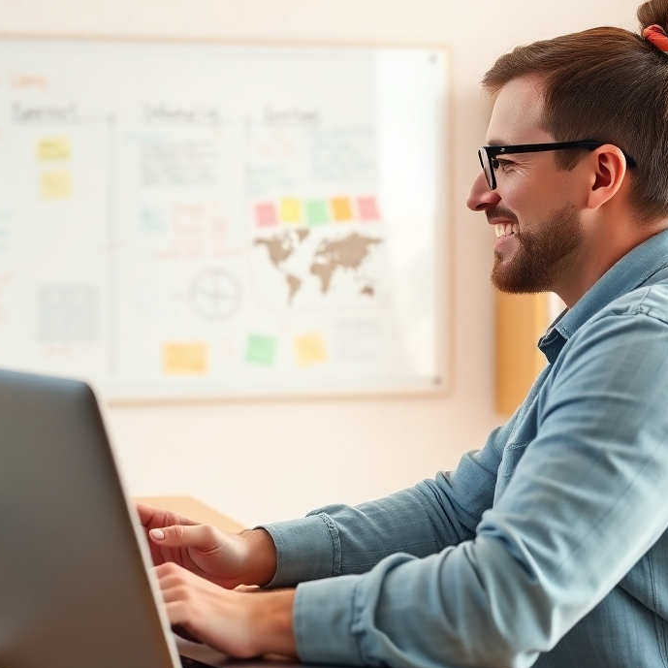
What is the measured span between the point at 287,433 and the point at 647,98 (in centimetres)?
223

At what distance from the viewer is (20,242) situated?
3.45m

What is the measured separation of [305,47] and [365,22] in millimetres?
193

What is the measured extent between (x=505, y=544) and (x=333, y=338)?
8.53ft

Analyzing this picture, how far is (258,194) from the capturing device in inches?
141

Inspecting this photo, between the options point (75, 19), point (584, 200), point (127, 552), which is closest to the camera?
point (127, 552)

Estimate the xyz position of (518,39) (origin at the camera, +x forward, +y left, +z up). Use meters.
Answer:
(3.71, -0.54, 0.86)

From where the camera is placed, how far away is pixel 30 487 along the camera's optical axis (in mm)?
970

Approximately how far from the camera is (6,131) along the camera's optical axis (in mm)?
3440

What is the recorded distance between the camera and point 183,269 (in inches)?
140

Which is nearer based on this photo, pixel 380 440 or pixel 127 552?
pixel 127 552

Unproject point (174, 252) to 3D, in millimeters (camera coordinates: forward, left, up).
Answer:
(3544, 444, 226)

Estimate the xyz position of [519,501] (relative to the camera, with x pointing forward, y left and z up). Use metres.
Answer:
(1.08, -0.16, -0.14)

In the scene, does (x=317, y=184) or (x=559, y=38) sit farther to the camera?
(x=317, y=184)

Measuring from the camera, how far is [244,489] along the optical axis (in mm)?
3604

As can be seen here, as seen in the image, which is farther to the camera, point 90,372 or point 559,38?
point 90,372

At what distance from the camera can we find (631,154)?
152cm

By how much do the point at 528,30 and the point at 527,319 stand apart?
882mm

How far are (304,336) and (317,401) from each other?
19cm

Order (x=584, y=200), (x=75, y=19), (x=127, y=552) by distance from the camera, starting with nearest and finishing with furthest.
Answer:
(x=127, y=552) < (x=584, y=200) < (x=75, y=19)

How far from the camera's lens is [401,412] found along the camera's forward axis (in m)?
3.71

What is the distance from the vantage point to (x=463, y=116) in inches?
145

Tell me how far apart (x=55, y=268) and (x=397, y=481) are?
1.14m
